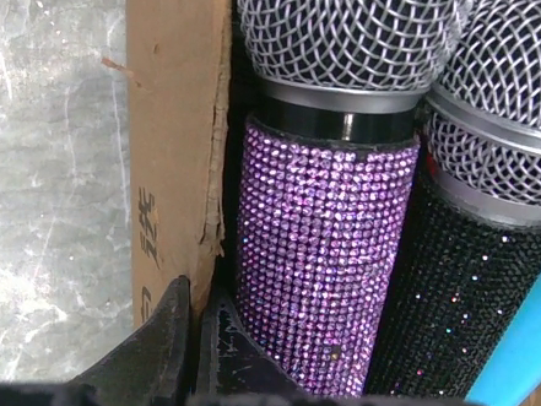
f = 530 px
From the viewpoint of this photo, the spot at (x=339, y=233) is 0.117m away.
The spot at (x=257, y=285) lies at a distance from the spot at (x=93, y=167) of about 0.155m.
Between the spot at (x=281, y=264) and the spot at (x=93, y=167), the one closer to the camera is the spot at (x=281, y=264).
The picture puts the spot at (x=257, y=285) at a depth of 0.126m.
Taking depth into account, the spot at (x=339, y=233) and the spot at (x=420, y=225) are 0.032m apart.
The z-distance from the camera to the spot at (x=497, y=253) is 0.133m.
